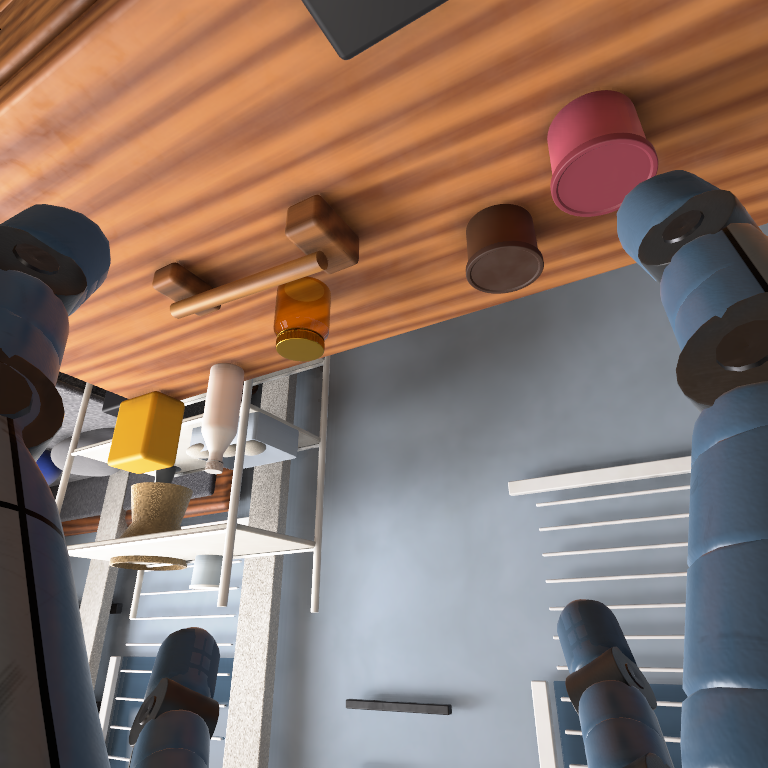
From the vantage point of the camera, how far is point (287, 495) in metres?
2.46

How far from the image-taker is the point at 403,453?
2.35 meters

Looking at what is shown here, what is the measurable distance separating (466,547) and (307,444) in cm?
72.9

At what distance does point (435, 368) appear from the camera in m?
2.43

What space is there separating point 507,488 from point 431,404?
1.704 feet

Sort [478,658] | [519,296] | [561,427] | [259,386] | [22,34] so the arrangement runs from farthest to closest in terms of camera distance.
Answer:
1. [259,386]
2. [561,427]
3. [478,658]
4. [519,296]
5. [22,34]

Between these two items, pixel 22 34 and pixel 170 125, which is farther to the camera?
pixel 22 34

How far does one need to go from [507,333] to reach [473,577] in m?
1.02

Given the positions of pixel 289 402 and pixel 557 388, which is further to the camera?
pixel 289 402

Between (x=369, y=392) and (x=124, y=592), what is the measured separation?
5.869 ft

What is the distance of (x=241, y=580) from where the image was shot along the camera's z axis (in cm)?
254.4

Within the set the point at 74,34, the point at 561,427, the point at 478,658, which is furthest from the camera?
the point at 561,427

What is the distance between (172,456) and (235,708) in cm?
146.4

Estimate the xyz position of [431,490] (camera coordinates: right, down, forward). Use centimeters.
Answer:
(19.8, 44.3, 221.2)

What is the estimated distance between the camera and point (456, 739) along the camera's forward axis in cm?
181.3

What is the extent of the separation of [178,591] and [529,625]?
1.73m

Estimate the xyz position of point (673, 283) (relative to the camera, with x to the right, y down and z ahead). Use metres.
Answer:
(0.044, -0.015, 0.082)

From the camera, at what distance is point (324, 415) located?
1986 mm

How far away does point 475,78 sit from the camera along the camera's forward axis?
53.6 cm

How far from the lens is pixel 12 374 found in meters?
0.06

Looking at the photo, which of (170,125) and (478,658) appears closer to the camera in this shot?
(170,125)

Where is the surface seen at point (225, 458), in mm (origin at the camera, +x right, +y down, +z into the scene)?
(-572, 269, 1919)

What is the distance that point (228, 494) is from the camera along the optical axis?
2.65 meters
